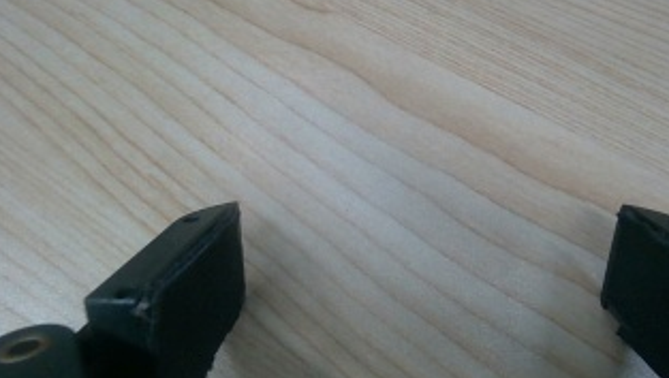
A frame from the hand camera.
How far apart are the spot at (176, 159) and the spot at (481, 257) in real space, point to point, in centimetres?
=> Around 10.1 cm.
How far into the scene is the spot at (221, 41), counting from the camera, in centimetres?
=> Its depth is about 17.3 cm.
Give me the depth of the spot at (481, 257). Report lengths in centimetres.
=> Its depth is about 13.1 cm.
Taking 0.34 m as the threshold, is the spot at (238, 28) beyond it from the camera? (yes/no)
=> no
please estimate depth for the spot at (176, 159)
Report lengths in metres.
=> Looks like 0.156 m.
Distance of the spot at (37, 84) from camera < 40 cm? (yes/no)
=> yes
